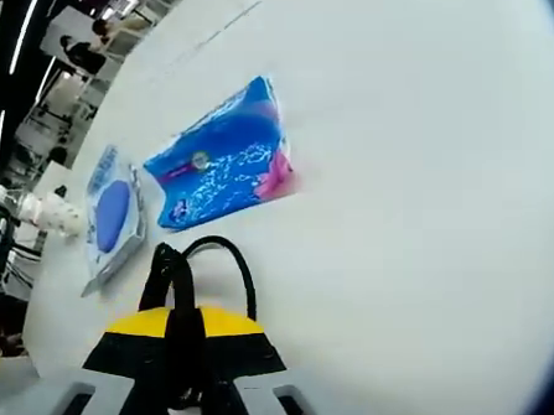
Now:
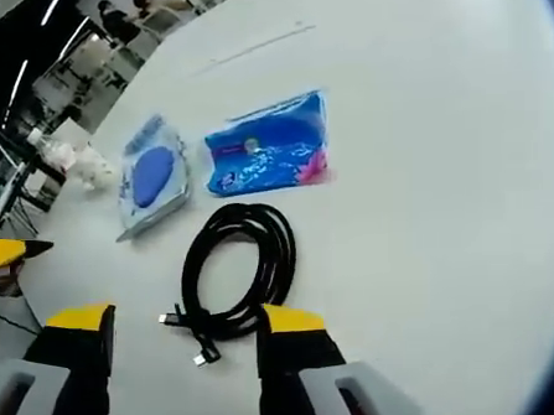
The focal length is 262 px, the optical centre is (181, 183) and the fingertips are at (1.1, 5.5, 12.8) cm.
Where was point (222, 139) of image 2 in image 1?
[166, 161]
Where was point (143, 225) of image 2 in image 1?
[104, 275]
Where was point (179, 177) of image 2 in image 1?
[133, 214]
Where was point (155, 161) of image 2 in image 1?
[113, 198]
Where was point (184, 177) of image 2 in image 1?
[137, 214]
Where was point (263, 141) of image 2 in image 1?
[212, 153]
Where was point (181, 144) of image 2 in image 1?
[134, 174]
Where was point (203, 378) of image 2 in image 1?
out of view
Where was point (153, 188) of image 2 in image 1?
[113, 230]
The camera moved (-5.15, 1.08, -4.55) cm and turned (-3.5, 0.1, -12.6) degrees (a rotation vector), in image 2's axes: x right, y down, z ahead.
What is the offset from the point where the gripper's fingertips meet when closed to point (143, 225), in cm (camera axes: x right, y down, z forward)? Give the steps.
Match in image 1: (104, 275)
Lens distortion: too large to triangulate
Depth ≈ 29.8 cm
Right of the camera = (x - centre x) · depth / focal length = (143 - 181) · 29.8 / 262 = -4.3 cm
Down from the camera = (y - centre y) · depth / focal length = (225 - 183) · 29.8 / 262 = 4.8 cm
From the fingertips = (right, down, depth) - fingertips = (-4.3, 4.8, 29.8) - (1.1, 5.5, 12.8) = (-5.4, -0.7, 17.0) cm
Between the fingers? no
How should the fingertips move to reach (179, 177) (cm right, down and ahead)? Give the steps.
Match in image 1: (133, 214)
Lens distortion: small
Corrected for the turn = (133, 214) rotated by (3.5, -0.1, 12.6) degrees = (129, 187)
Shift in x = 129 - 179 = -50 px
Pixels from centre = 129 - 181 = -52 px
Depth = (focal length · move right - pixels from centre · move ahead) / shift = (262 · (-5.15) - (-52) · (-4.55)) / (-50) = (-1349.3 - 236.6) / (-50) = -1585.9 / (-50) = 31.7 cm
Right of the camera = (x - centre x) · depth / focal length = (179 - 181) · 31.7 / 262 = -0.2 cm
Down from the camera = (y - centre y) · depth / focal length = (177 - 183) · 31.7 / 262 = -0.7 cm
From the fingertips = (right, down, depth) - fingertips = (-0.2, -0.7, 31.7) - (1.1, 5.5, 12.8) = (-1.3, -6.2, 18.9) cm
Between the fingers? no
